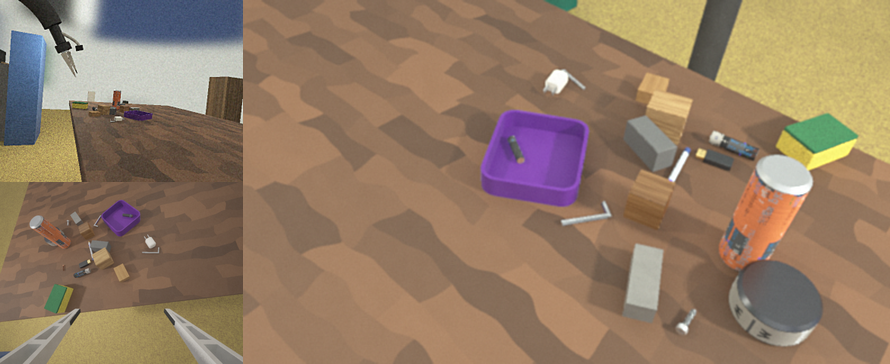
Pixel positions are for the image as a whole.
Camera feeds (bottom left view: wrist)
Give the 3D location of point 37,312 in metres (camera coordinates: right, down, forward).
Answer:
(-0.327, 0.152, 0.363)

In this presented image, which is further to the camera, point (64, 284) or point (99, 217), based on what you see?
point (99, 217)

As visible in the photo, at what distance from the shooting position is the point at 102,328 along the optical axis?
101.0 cm

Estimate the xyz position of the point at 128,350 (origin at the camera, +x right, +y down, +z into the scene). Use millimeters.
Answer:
(67, 744, 897)

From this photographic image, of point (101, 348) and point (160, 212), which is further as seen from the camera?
point (101, 348)

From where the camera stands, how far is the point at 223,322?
800mm

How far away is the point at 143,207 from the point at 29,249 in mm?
595

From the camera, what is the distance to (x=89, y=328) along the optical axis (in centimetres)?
104.0

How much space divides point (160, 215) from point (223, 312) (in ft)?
3.41

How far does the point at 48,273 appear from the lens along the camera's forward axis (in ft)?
1.33

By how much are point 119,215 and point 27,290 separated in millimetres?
513

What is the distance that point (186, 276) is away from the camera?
27.9 cm

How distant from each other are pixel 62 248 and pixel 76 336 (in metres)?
1.06

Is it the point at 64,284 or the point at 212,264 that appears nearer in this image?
the point at 212,264

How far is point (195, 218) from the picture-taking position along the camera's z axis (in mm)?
326

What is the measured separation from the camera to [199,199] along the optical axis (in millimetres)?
344

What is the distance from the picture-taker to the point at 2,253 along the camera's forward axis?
182.6cm
